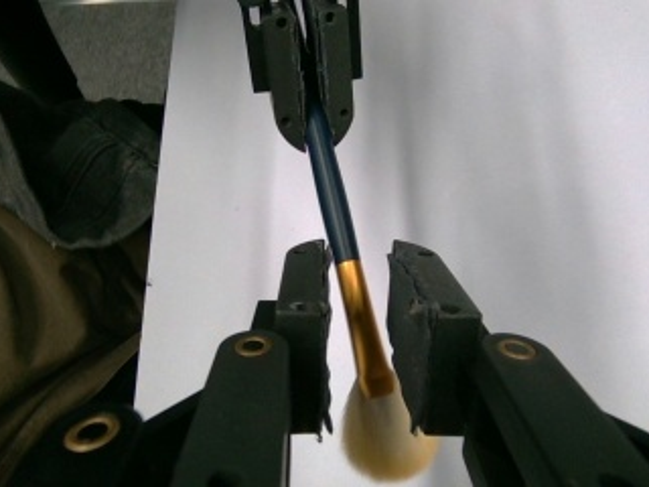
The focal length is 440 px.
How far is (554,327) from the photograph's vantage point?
0.668 feet

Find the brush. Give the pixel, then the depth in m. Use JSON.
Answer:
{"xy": [345, 256], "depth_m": 0.096}

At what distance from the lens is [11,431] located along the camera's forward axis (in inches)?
11.33

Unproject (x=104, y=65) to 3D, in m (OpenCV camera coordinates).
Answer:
(-0.514, -0.415, 1.011)

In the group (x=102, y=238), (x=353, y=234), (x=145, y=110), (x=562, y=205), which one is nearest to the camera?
(x=353, y=234)

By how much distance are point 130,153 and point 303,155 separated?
14.4 cm

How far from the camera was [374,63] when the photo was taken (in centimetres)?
25.3

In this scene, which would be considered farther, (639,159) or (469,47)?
(469,47)

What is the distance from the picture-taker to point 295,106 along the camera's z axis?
127 millimetres

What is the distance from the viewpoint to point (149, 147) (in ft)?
1.018

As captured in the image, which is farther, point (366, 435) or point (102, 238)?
point (102, 238)

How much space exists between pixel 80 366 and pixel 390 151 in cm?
26.6

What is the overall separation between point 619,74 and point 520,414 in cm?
25.8

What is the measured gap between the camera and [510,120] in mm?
238

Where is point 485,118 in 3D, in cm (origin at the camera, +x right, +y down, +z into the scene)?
(8.7, -6.7, 23.9)

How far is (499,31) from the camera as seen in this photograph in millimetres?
256

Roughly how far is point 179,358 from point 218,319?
1.00 inches

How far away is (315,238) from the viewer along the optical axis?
22.3 centimetres
